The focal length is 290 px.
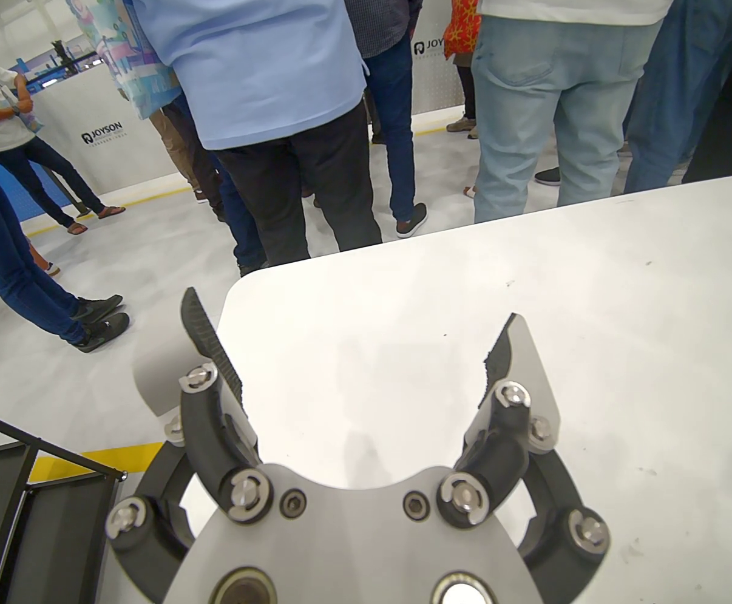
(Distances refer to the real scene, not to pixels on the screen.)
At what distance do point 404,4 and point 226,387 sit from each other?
1345 mm

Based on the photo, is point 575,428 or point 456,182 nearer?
point 575,428

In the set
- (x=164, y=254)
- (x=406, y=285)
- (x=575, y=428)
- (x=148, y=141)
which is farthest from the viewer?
(x=148, y=141)

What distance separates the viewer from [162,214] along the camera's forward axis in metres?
2.28

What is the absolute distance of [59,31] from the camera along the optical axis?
175.2 cm

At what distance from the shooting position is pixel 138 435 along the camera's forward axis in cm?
101.1

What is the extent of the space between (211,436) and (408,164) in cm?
147.0

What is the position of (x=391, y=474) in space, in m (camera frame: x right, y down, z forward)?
(0.022, 0.145, 0.241)

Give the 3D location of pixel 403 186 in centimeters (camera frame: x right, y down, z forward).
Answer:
(18.5, -56.4, 141.8)

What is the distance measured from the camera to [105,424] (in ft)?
3.46

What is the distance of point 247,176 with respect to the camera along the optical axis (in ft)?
2.36

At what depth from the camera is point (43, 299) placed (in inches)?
42.04

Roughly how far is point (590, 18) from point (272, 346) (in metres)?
0.81

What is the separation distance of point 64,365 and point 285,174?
1541 mm

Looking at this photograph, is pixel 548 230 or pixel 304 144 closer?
pixel 548 230

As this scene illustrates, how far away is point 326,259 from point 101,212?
3.11m

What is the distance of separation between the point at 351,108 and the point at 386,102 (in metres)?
0.65

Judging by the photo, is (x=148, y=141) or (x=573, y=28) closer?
(x=573, y=28)

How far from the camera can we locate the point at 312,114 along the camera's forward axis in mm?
591

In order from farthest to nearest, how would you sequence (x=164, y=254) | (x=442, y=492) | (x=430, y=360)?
(x=164, y=254)
(x=430, y=360)
(x=442, y=492)

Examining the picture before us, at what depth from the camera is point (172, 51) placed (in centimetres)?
49.8

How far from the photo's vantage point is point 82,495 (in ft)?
2.62

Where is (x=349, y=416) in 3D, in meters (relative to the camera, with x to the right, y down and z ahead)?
(-0.016, 0.111, 0.280)
